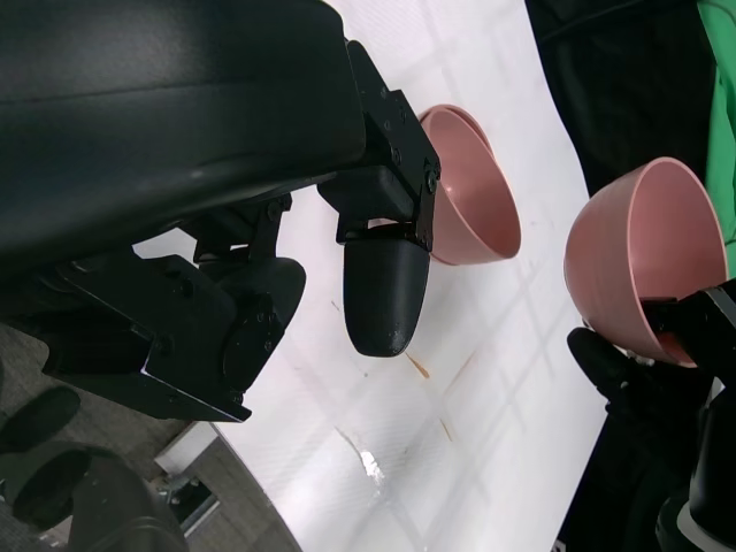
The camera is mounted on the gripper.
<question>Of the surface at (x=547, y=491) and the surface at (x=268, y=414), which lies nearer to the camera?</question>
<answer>The surface at (x=268, y=414)</answer>
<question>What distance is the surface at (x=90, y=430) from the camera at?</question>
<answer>82.8 cm</answer>
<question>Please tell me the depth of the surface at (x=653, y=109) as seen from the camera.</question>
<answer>78.7 cm</answer>
